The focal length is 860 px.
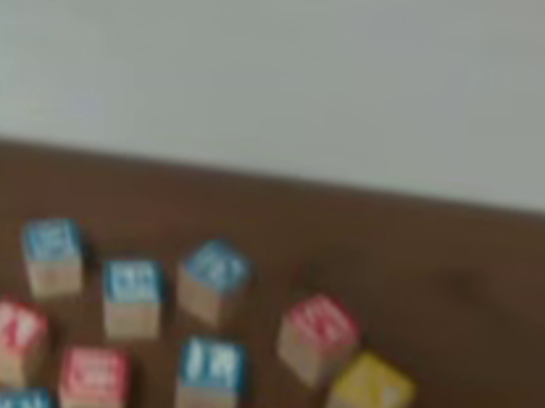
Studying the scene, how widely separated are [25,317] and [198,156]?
0.203 metres

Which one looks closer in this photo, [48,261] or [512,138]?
[48,261]

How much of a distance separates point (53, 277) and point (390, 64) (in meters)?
0.244

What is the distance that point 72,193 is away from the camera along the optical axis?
566 mm

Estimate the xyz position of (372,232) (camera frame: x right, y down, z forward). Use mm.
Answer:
(62, 19, 576)

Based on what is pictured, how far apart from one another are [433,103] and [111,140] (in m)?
0.216

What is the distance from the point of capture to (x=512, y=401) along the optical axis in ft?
1.592

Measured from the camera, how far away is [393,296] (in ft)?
1.751

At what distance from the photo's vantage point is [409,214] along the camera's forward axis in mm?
595

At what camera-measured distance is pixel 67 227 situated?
1.628ft

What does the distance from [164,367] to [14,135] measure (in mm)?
231

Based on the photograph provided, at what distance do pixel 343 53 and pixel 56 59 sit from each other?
18.6 centimetres

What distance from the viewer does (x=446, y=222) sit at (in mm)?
592

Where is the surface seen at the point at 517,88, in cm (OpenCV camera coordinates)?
(14.5, -7.0, 55.5)

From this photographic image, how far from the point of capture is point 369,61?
0.548m

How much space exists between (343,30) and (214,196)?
13.7 cm

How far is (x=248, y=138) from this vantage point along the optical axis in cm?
58.9

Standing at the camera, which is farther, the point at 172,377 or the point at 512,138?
the point at 512,138

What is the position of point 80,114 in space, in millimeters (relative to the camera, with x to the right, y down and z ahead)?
(-134, -62, 584)

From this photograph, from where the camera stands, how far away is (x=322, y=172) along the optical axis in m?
0.604

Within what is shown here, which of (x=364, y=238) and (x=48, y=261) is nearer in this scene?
(x=48, y=261)
